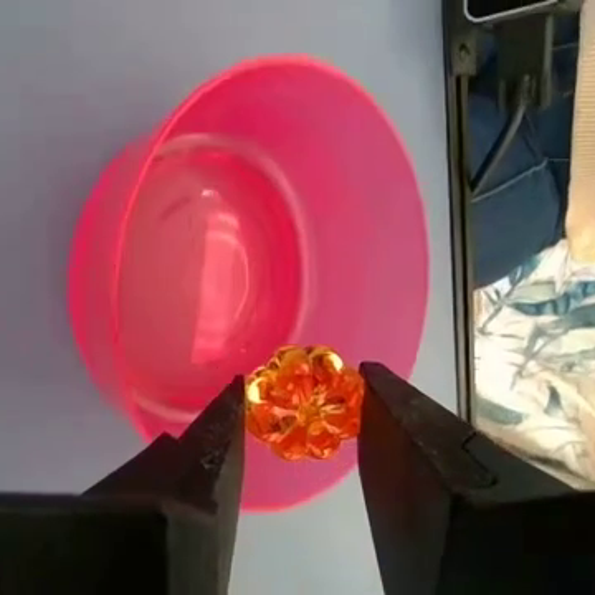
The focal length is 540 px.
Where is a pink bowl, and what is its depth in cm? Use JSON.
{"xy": [248, 253], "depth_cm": 18.3}
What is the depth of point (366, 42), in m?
0.218
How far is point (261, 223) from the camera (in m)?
0.184
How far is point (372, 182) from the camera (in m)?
0.165
